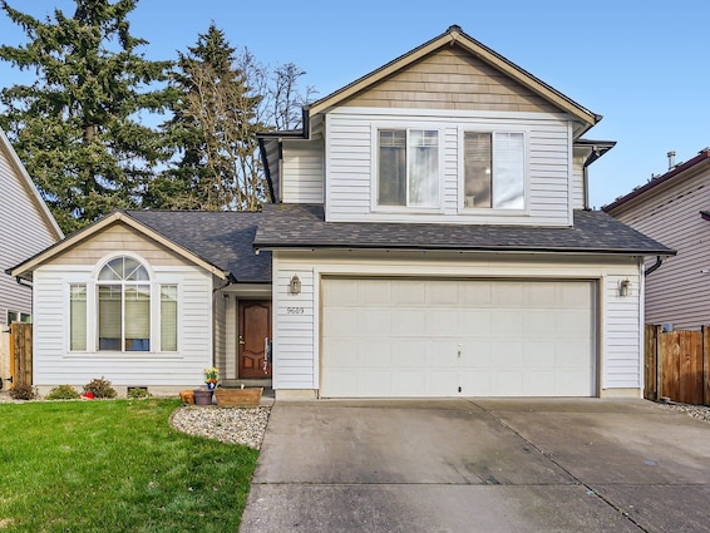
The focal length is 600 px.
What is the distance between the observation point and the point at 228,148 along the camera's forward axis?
94.0ft

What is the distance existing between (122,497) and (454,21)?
10090 millimetres

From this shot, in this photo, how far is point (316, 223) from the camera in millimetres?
11138

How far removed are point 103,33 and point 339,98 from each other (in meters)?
22.0

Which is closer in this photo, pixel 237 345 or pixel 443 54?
pixel 443 54

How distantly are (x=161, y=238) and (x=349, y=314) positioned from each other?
4.42 meters

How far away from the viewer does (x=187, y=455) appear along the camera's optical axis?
22.0ft

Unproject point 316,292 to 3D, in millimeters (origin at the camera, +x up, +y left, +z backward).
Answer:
(-460, 671, -10442)

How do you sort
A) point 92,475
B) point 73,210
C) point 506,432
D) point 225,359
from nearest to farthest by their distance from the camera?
point 92,475, point 506,432, point 225,359, point 73,210

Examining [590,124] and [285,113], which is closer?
[590,124]

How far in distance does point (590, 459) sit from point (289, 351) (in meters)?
5.12

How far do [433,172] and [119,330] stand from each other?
714cm

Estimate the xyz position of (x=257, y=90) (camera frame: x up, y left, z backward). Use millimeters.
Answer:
(8941, 4954, -30290)

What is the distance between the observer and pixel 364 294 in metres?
10.7

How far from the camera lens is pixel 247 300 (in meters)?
14.7

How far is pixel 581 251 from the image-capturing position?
34.8 ft

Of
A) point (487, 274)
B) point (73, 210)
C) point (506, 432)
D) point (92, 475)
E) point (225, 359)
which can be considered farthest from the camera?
point (73, 210)

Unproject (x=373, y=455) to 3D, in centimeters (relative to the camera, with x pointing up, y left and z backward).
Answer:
(-222, -21, -704)

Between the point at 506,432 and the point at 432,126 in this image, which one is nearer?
the point at 506,432

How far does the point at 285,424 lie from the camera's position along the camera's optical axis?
8.39 metres

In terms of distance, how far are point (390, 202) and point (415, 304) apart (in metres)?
2.00

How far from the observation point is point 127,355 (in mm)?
12207

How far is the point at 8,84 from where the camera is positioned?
89.5ft
